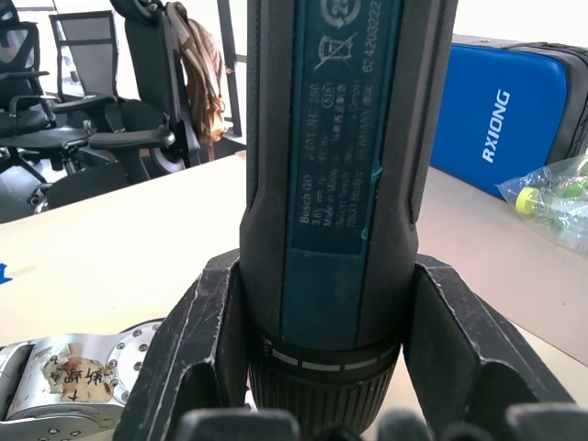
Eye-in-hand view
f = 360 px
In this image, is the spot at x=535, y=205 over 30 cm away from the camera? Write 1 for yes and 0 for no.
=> 1
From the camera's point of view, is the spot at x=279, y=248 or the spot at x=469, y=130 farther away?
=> spot at x=469, y=130
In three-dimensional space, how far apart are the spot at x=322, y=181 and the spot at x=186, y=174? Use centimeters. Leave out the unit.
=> 59.5
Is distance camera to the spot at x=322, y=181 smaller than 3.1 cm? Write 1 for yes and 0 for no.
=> 0
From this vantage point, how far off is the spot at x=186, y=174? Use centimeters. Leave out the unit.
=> 61.9
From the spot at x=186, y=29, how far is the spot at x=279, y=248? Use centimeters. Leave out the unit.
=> 134.7
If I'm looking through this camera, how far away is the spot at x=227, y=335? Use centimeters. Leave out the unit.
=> 6.2
